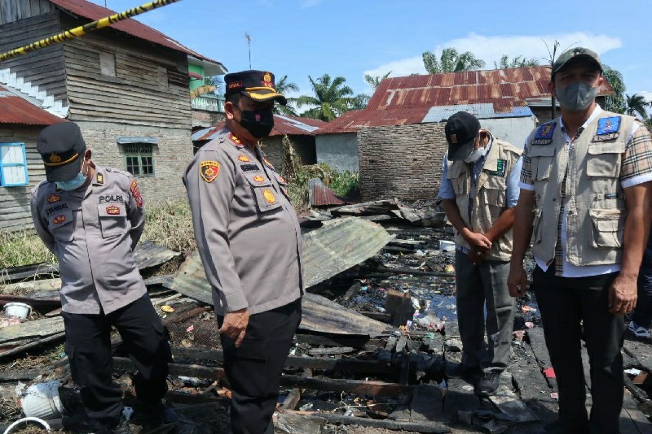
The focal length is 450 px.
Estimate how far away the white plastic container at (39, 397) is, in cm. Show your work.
Endpoints: (20, 403), (62, 403)
Physical size ≈ 29.7 cm
Size in the image = 62 - 20 = 42 px
Distance = focal length * physical size / size in the image = 450 * 29.7 / 42 = 318.2 cm
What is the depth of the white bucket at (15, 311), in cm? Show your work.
Endpoints: (3, 306), (29, 313)
Physical size ≈ 32.5 cm
Size in the image = sqrt((29 - 3)^2 + (313 - 306)^2) = 27 px
Distance = focal length * physical size / size in the image = 450 * 32.5 / 27 = 541.7 cm
